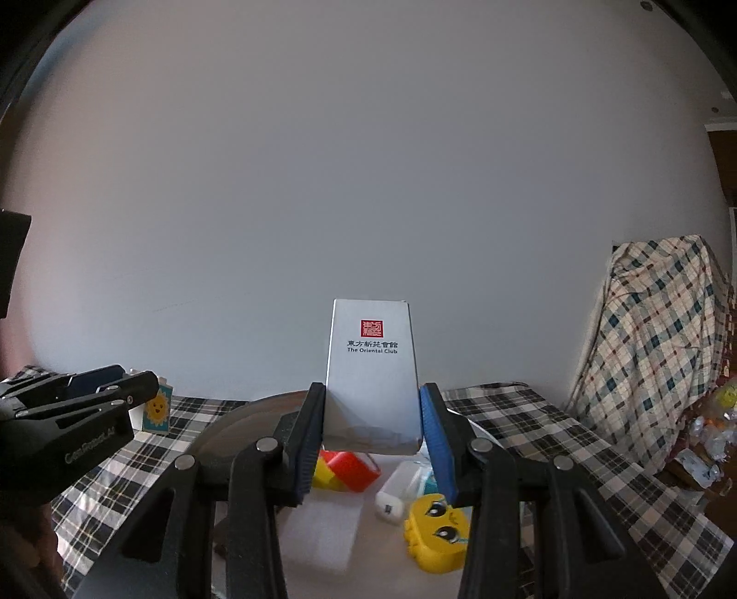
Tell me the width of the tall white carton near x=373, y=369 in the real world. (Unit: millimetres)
around 40 mm

